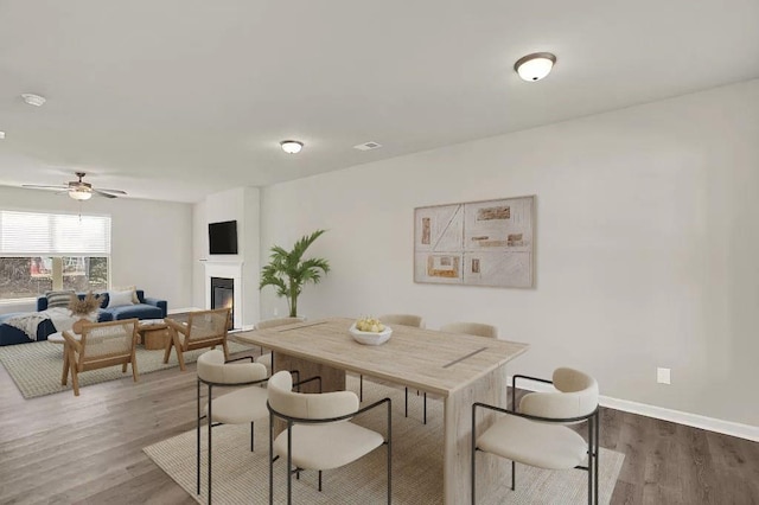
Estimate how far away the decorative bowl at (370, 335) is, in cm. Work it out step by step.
Endpoints: (349, 332), (391, 335)
Real size ≈ 27.3 cm
Size in pixels = sqrt((391 - 349)^2 + (335 - 332)^2) = 42 px
Focal length ≈ 380 px
Distance from the camera = focal length * real size / size in pixels = 380 * 27.3 / 42 = 247.0 cm
